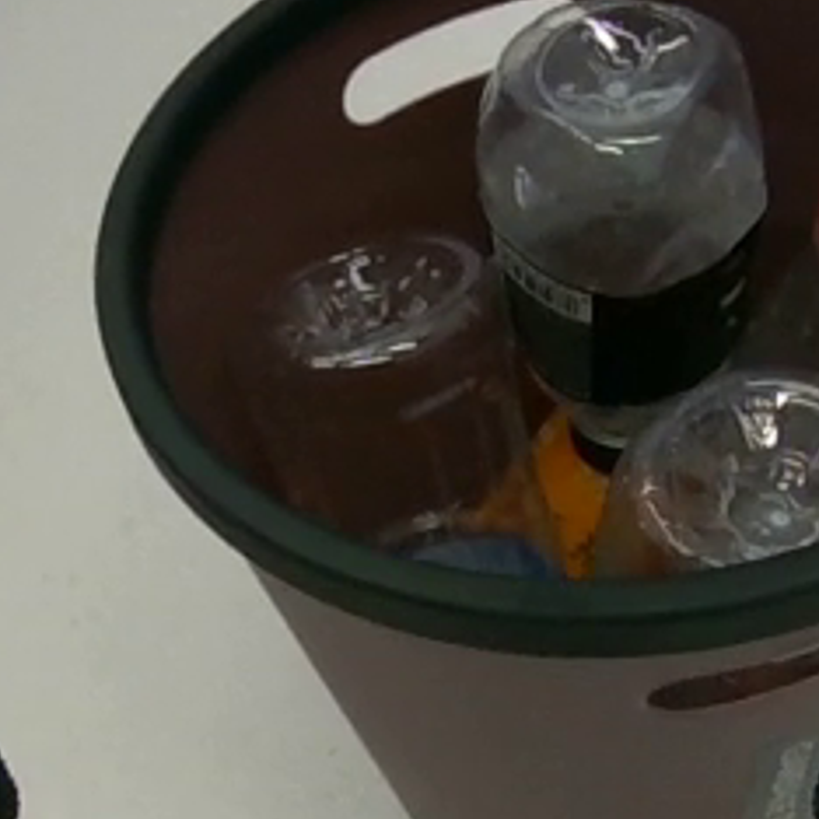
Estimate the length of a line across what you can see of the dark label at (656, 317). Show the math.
Real size ≈ 5.3 cm
Edges: (512, 324), (743, 314)
Size in pixels = √((743 - 512)² + (324 - 314)²) = 231 px
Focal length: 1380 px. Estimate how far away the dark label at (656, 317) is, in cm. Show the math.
Distance = focal length · real size / size in pixels = 1380 · 5.3 / 231 = 31.7 cm
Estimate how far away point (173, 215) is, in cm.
28.4
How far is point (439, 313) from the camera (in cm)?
30.3
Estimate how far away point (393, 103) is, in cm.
33.1
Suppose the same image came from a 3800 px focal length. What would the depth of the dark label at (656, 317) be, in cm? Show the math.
Distance = focal length · real size / size in pixels = 3800 · 5.3 / 231 = 87.2 cm
